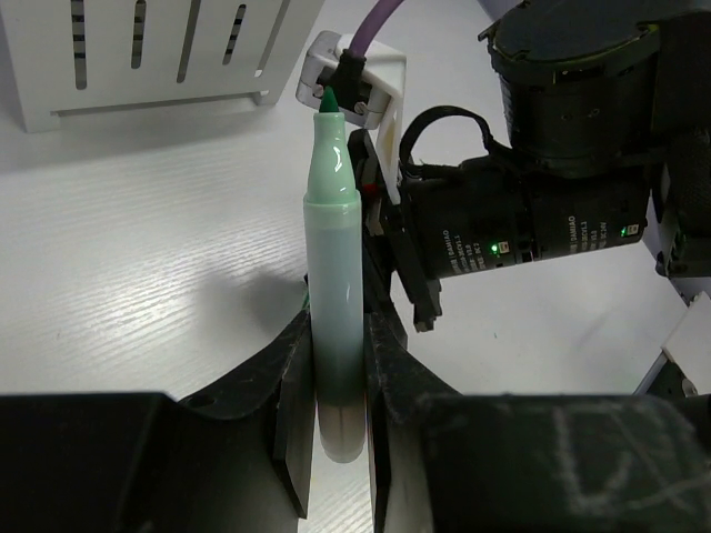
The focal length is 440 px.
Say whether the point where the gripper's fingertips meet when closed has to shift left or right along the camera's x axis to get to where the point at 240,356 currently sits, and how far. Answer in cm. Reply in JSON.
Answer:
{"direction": "left", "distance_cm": 7.0}

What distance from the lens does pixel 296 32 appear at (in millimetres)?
314

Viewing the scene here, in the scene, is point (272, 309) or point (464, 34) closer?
point (272, 309)

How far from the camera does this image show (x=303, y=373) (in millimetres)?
91

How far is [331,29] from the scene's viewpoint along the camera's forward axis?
0.464 metres

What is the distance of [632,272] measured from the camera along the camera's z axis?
1.858 ft

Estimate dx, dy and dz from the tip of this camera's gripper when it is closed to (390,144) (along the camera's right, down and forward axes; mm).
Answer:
(21, -76, 55)

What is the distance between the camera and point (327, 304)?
10.9 cm

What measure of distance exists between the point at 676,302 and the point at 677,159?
0.527m

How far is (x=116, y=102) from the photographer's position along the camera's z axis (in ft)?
0.938

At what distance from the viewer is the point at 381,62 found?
7.40 inches

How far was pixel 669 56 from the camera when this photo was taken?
14.9 centimetres

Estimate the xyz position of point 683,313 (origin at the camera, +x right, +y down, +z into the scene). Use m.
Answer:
(0.444, 0.056, 0.587)

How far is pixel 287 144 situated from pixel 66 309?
0.209 m

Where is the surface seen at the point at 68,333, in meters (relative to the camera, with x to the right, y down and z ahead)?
(-0.161, 0.034, 0.239)

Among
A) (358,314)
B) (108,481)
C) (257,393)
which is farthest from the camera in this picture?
(358,314)

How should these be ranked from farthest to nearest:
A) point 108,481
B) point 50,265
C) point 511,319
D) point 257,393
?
1. point 511,319
2. point 50,265
3. point 257,393
4. point 108,481

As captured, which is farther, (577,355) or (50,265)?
(577,355)

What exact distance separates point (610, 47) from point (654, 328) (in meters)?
0.510

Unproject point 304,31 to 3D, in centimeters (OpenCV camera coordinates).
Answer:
(-4.0, -17.7, 31.7)

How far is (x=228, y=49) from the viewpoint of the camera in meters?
0.298

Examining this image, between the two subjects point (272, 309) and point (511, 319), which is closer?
point (272, 309)

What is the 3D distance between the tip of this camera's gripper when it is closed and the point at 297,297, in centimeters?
17.2

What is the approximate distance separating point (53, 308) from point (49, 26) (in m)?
0.147

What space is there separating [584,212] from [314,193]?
153mm

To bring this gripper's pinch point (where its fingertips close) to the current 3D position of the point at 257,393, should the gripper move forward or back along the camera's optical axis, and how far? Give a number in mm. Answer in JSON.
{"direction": "back", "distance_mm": 70}

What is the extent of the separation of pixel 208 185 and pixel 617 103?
10.24 inches
